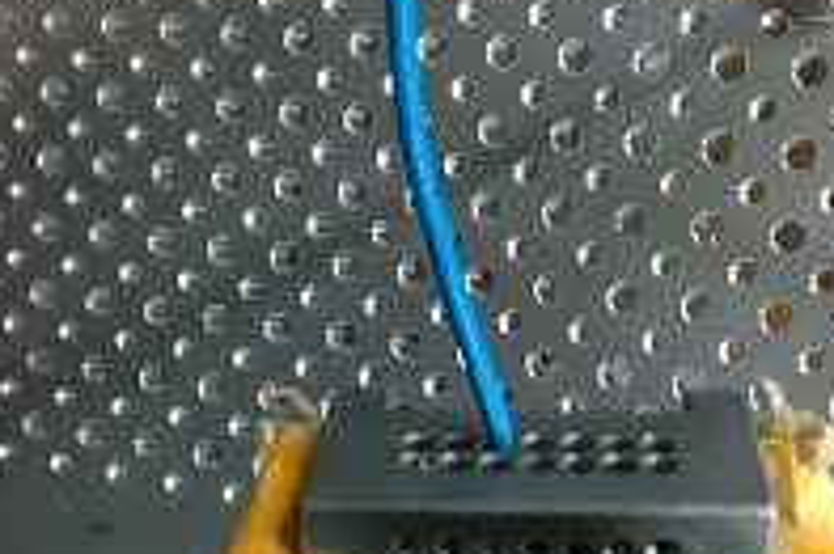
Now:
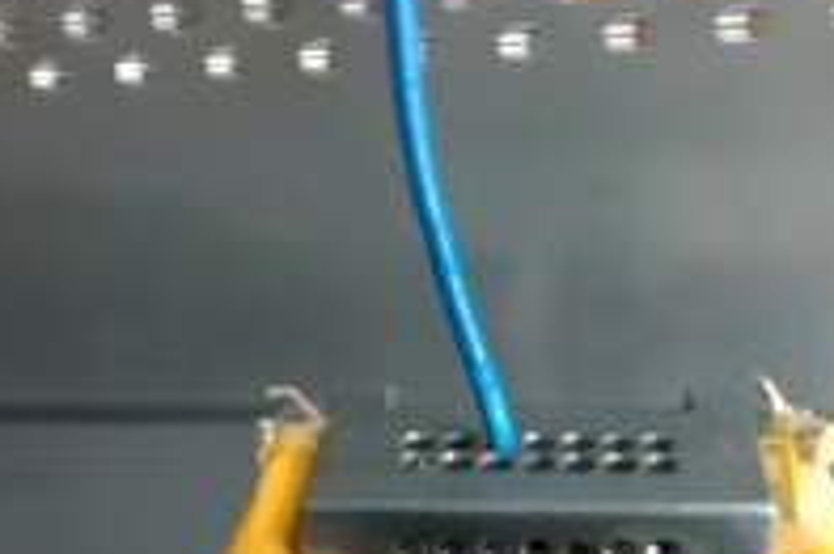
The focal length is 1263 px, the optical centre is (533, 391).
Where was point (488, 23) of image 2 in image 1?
out of view
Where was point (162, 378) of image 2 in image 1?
out of view
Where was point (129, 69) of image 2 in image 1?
hidden
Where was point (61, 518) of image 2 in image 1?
out of view
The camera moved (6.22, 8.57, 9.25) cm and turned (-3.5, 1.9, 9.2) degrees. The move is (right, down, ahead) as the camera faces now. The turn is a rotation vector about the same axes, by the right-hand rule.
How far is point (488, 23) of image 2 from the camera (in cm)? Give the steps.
In image 1: out of view, so can't triangulate
Estimated depth ~ 23.3 cm
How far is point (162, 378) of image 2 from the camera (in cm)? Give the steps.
In image 1: out of view, so can't triangulate
Estimated depth ~ 26.6 cm
